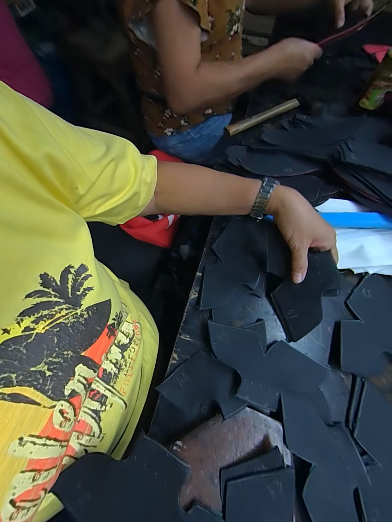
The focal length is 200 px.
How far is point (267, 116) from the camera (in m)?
0.490
